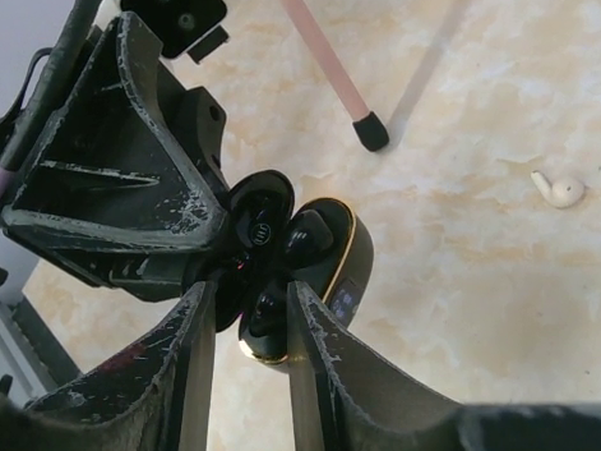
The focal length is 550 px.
How wide should I open the fingers to get around the dark earbud at pixel column 308, row 239? I need it in inches. Reply in plain English. The dark earbud at pixel column 308, row 239: about 0.6 in.
how far is it the pale cream earbud at pixel column 564, row 193 to the dark earbud at pixel column 308, row 239
I need it in inches. Reply in plain English. roughly 8.3 in
Which one's nearer, the pale cream earbud at pixel column 564, row 193 or the dark earbud at pixel column 308, row 239? Reply in plain English. The dark earbud is closest.
